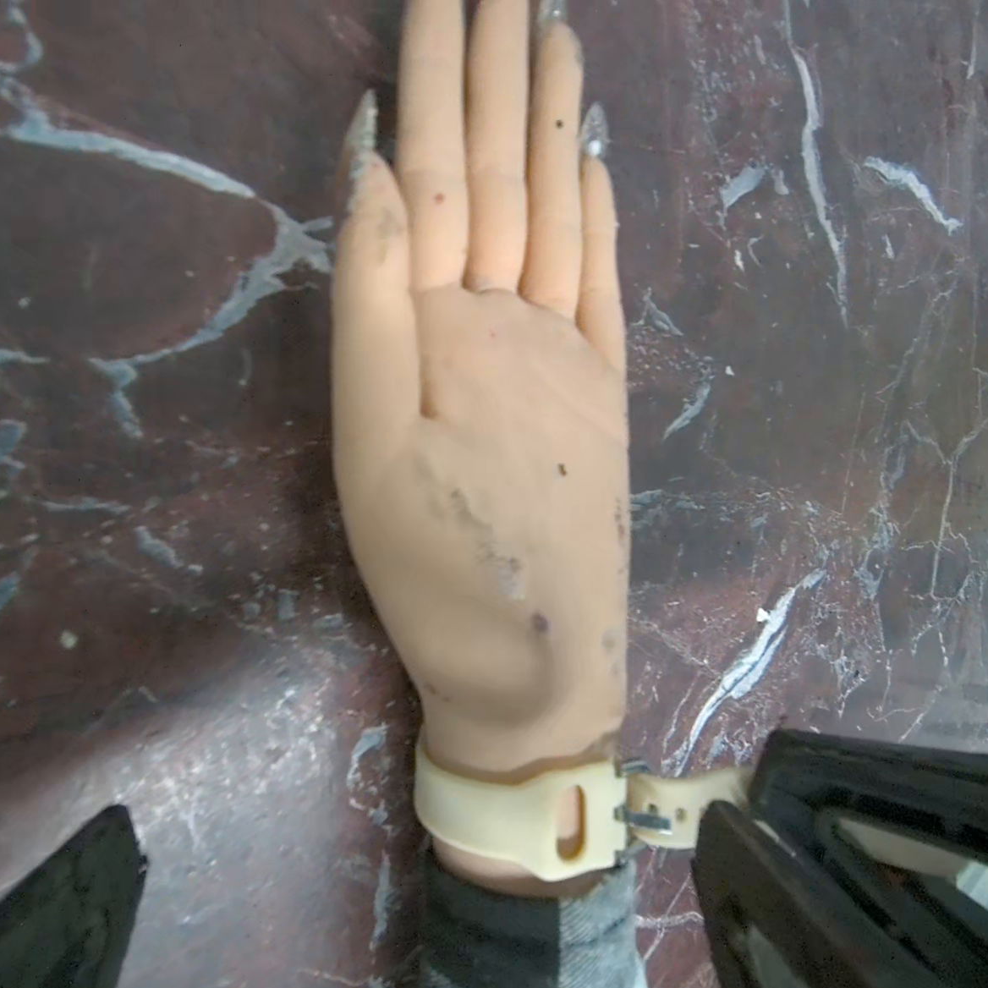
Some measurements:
Forward gap along the tool axis between gripper tips and the beige strap at pixel (493, 818)? Answer: About 1.6 centimetres along the axis.
In which direction and by how much should the end effector translate sideways to align with the beige strap at pixel (493, 818)? Answer: About 1.7 centimetres right, I think.
